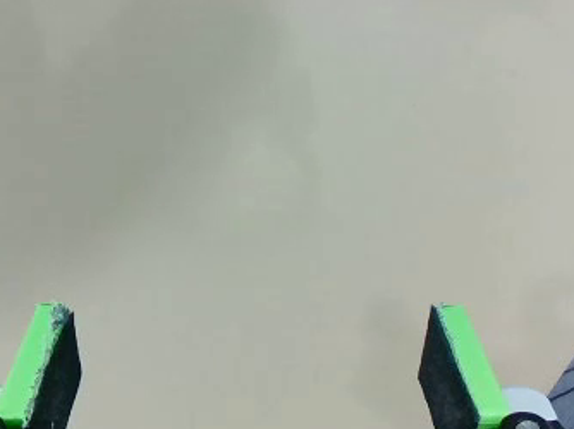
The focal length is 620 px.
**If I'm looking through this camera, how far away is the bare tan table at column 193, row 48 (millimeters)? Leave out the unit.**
403

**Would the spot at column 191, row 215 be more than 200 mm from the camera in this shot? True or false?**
true

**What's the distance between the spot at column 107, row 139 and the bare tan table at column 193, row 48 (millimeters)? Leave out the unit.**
85

